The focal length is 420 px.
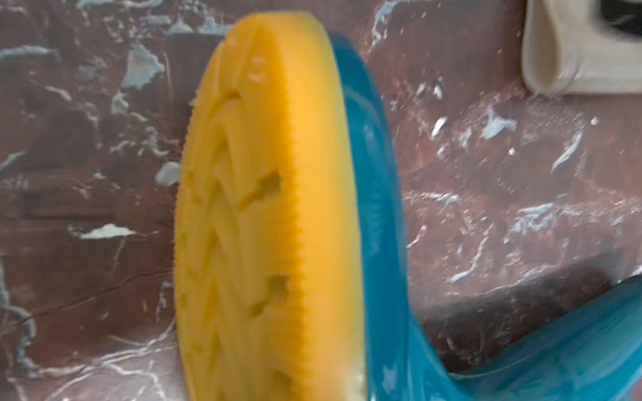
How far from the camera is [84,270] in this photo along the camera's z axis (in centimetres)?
12.5

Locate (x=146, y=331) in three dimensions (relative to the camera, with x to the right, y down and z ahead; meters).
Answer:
(-0.057, 0.040, 0.133)

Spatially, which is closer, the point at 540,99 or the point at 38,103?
the point at 38,103

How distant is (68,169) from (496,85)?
19.1cm

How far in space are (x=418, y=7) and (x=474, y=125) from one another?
0.06 meters

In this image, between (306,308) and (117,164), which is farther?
(117,164)

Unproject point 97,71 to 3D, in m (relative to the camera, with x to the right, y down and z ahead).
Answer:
(-0.068, -0.036, 0.128)

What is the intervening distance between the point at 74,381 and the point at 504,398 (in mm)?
166

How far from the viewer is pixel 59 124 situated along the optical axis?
4.82 inches

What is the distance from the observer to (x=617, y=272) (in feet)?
0.89

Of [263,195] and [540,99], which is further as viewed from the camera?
[540,99]

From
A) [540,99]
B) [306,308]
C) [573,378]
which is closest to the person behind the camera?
[306,308]

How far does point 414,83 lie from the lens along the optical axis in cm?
18.9

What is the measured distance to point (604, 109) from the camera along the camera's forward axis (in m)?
0.26

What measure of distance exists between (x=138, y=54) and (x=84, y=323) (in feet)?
0.26

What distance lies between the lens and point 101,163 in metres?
0.13

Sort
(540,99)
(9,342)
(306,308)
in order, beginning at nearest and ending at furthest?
(306,308)
(9,342)
(540,99)

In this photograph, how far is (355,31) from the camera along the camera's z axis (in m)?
0.17

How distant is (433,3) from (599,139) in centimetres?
14.2

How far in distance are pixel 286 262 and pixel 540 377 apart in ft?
0.57

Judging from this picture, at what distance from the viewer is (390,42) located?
18.2 cm

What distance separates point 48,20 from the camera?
0.399 ft

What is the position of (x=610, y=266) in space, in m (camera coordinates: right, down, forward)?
(0.180, 0.039, 0.268)
